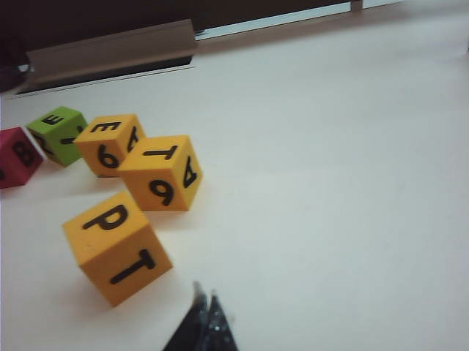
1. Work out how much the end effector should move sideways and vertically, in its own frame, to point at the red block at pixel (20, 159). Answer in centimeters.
25.4 centimeters left, 10.9 centimeters down.
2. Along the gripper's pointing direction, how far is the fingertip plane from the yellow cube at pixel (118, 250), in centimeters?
About 9.8 centimeters.
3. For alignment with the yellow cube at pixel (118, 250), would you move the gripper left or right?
Left.
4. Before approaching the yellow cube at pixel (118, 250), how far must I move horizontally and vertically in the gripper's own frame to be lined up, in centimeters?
7.2 centimeters left, 7.6 centimeters down.
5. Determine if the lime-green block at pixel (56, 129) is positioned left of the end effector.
Yes.
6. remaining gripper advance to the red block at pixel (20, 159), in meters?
About 0.278 meters.
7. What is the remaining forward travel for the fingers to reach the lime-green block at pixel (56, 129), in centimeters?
About 29.0 centimeters.
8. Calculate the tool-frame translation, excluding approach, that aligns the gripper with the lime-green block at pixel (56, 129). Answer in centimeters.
20.8 centimeters left, 7.6 centimeters down.
